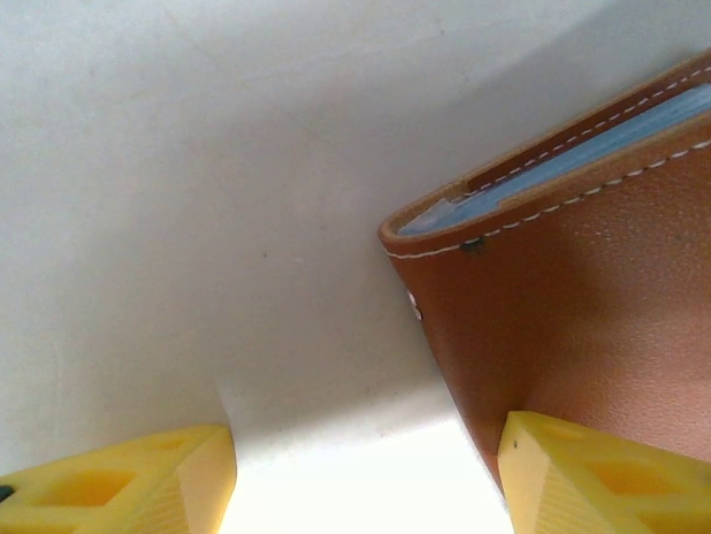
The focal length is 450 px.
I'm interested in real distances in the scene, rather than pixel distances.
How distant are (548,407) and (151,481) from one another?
0.071m

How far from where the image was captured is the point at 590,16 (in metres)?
0.074

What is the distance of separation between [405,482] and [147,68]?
96 millimetres

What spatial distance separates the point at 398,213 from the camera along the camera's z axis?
0.254 ft

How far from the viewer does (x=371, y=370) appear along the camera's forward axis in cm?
8.9

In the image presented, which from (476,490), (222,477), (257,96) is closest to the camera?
(257,96)

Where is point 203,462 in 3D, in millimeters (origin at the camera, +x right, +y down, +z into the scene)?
(-27, 34, 78)

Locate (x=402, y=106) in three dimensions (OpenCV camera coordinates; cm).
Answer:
(0.7, -2.6, 7.2)

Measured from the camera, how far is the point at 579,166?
2.93 inches

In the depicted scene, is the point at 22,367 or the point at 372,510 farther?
the point at 372,510

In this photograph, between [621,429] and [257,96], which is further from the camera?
[621,429]

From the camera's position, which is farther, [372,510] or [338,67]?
[372,510]

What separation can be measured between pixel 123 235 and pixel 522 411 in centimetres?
7.8

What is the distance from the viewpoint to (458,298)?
0.250ft

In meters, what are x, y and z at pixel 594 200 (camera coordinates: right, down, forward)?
(0.036, -0.010, 0.068)

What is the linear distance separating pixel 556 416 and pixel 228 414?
0.064 m

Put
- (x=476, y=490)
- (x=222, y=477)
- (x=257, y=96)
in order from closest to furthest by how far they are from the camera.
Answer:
1. (x=257, y=96)
2. (x=222, y=477)
3. (x=476, y=490)

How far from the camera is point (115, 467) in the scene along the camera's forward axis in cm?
7.1

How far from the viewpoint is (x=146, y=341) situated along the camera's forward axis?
0.251ft

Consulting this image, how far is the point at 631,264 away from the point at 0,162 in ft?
0.314

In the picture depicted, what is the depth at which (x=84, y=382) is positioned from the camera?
77 mm

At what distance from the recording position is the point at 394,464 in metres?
0.100

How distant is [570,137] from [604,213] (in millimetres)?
17
